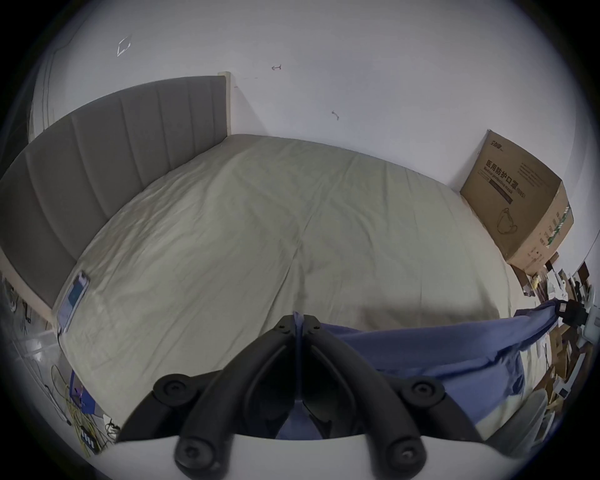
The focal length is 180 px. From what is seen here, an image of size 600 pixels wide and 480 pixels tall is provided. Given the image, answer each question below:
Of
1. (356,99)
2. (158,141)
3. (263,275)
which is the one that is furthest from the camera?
(356,99)

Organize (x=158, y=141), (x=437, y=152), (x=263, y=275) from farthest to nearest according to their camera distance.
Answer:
1. (x=437, y=152)
2. (x=158, y=141)
3. (x=263, y=275)

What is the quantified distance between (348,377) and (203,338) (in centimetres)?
22.8

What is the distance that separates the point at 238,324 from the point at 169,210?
33.7 centimetres

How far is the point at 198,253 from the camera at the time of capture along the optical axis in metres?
0.294

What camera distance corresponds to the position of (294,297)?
0.266 meters

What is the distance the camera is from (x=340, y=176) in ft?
1.888

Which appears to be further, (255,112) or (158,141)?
(255,112)

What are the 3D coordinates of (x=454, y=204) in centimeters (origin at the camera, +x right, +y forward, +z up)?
(75.6, 64.5, 17.8)

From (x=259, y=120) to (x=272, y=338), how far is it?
1.064 metres

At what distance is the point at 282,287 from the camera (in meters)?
0.274

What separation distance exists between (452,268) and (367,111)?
0.810 m

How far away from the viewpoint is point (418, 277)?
319 millimetres

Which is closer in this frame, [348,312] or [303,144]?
[348,312]

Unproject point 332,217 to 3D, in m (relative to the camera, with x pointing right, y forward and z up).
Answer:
(0.075, 0.411, 0.055)

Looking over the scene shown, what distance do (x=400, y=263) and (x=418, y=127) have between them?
0.846 metres

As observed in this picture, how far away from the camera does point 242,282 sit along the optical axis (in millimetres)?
270

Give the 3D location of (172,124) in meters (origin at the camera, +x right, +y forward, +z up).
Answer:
(-0.463, 0.441, 0.421)

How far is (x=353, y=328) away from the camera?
0.240 meters

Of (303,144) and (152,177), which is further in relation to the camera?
(303,144)

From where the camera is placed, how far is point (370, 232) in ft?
1.288

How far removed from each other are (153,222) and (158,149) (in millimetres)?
320

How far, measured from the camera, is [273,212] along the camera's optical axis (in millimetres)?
396
